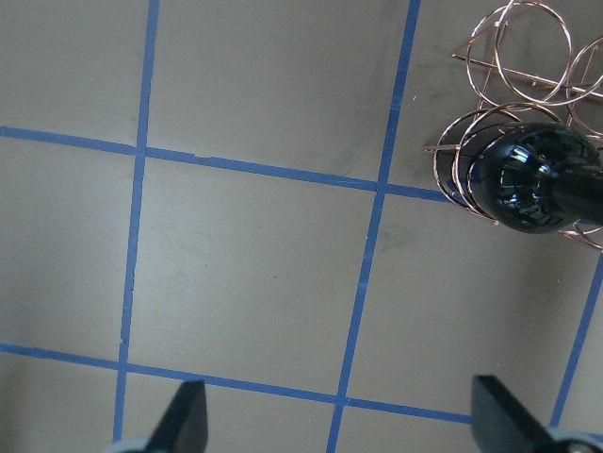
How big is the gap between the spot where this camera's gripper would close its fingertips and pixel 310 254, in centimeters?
29.4

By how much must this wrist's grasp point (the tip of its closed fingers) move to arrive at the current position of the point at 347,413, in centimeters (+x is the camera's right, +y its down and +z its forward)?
(3.4, 15.1, 32.5)

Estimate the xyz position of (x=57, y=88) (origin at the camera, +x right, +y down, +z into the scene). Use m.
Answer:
(-0.247, -0.134, 0.428)

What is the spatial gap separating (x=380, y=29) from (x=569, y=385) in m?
0.423

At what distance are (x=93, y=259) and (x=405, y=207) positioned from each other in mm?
330

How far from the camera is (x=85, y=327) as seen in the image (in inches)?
18.69

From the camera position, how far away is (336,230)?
1.467 ft

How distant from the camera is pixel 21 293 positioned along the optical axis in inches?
18.48

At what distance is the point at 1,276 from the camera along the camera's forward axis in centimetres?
46.6

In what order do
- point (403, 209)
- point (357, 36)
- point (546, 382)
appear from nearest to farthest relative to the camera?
point (357, 36), point (403, 209), point (546, 382)

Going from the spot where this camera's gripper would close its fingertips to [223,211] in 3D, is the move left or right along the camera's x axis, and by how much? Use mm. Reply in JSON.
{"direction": "left", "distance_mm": 96}

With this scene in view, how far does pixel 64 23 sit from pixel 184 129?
0.150 m

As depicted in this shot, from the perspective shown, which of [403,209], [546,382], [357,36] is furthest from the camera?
[546,382]

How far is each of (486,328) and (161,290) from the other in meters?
0.348

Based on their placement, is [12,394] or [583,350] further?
[12,394]

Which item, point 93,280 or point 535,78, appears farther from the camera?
point 93,280

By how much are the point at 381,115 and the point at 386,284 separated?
172 mm

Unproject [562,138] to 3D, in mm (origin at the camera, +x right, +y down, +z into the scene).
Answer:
(155, -52, 264)

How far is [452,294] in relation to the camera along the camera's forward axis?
45.6 centimetres

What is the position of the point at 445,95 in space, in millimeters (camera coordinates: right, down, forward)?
(133, -123, 420)

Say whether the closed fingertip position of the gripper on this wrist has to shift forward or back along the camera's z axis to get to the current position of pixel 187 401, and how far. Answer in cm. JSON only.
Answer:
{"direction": "back", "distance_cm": 3.2}

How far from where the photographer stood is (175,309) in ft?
1.535

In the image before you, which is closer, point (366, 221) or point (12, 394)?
point (366, 221)

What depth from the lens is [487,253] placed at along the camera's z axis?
17.59 inches

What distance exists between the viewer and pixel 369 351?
0.470m

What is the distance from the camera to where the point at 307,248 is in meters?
0.451
